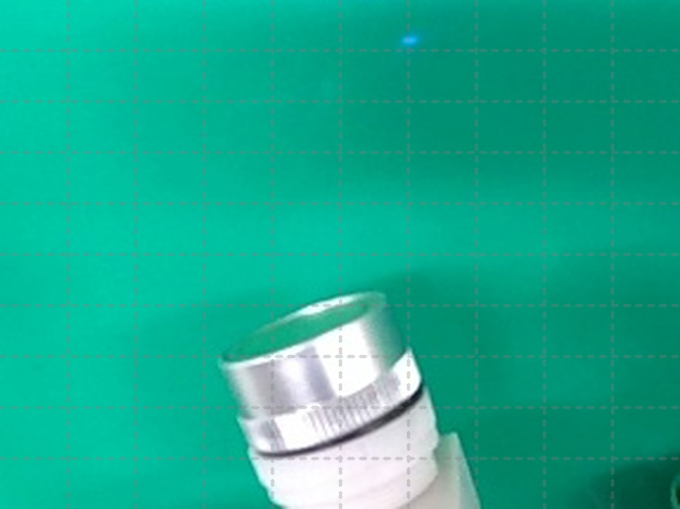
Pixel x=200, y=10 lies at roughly fifteen centimetres from the camera.
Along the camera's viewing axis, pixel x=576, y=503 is eighteen centimetres out.
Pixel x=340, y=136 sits sixteen centimetres from the camera.
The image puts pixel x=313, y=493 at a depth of thirteen centimetres.
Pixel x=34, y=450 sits eighteen centimetres from the camera.
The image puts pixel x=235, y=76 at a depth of sixteen centimetres.
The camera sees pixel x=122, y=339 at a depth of seventeen centimetres.
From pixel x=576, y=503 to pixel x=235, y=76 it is ten centimetres.
